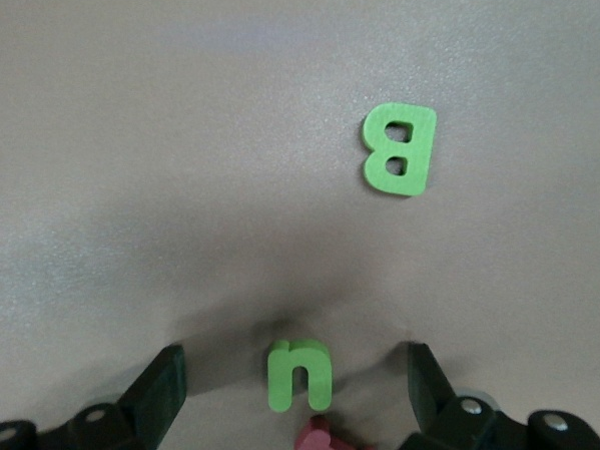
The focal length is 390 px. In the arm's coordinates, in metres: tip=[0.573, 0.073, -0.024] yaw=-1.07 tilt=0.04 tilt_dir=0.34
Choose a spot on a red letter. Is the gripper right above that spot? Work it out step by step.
Red letter: at (321, 435)
Spot straight below the gripper: (297, 352)
Gap right in the image ~ 0.010 m
Gap up in the image ~ -0.020 m
Image right, in the arm's axes = (cos(yaw), sin(yaw)) = (cos(-1.07), sin(-1.07)) = (0.480, -0.877)
Image up, in the arm's axes = (-sin(yaw), cos(yaw)) = (0.877, 0.480)
Move = gap right * image right + gap up * image up = 0.010 * (0.480, -0.877) + (-0.020) * (0.877, 0.480) = (-0.013, -0.018) m
New position = tip + move = (0.573, 0.073) + (-0.013, -0.018) = (0.560, 0.055) m
Distance to move = sqrt((-0.013)**2 + (-0.018)**2) = 0.022 m
Lined up (within 0.02 m)? 0.022 >= 0.02, so no
